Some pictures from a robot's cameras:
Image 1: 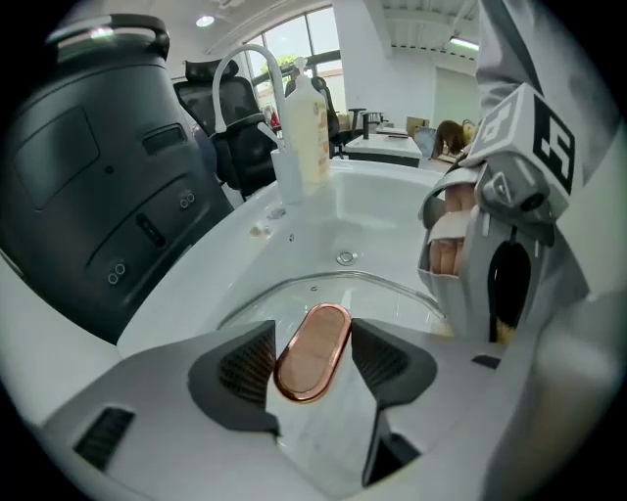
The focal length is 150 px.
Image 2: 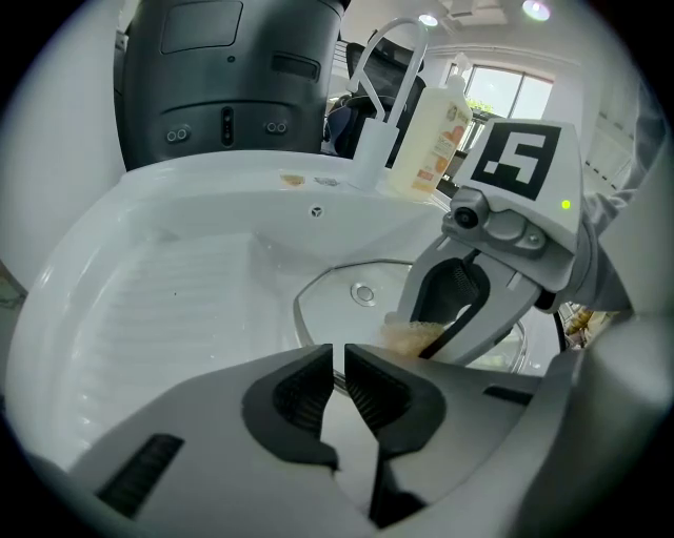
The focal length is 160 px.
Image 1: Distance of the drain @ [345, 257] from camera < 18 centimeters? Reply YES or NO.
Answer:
NO.
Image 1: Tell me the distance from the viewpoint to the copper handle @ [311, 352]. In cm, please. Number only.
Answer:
9.7
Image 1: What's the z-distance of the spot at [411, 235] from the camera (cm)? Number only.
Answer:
39.9
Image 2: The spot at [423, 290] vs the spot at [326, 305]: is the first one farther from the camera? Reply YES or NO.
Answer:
NO.
